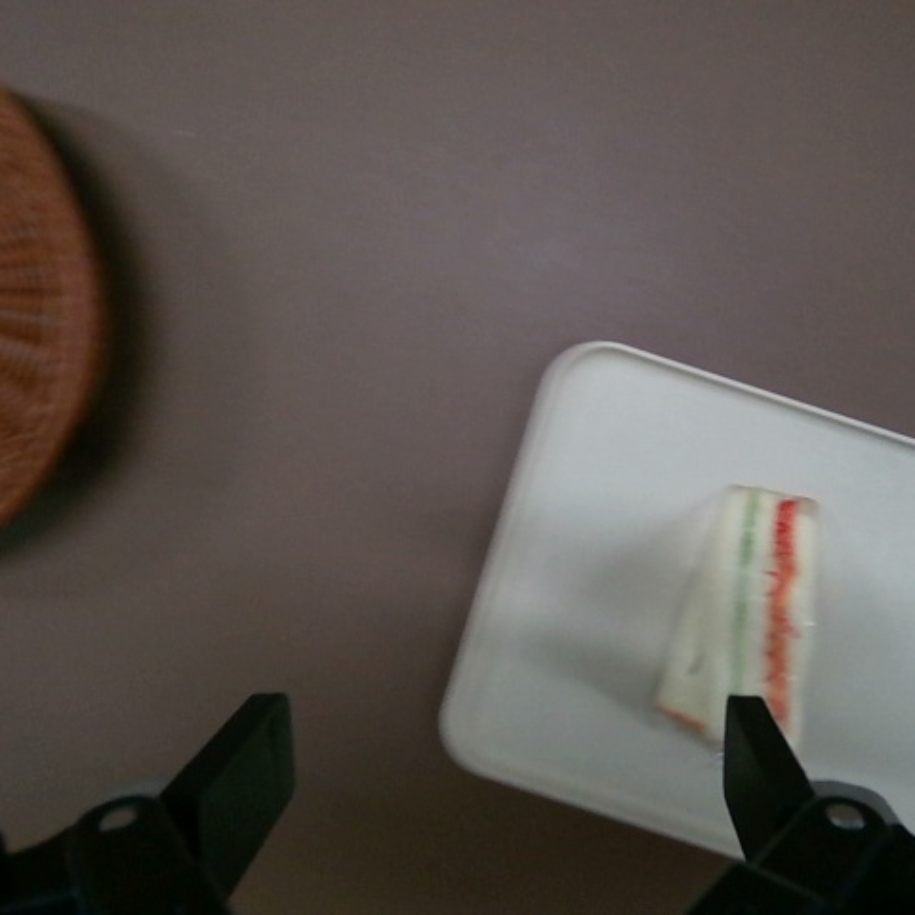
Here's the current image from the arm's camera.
The remaining forward travel before the fingers are even with the sandwich is 25.0 cm.
The side of the gripper that the sandwich is on is the right.
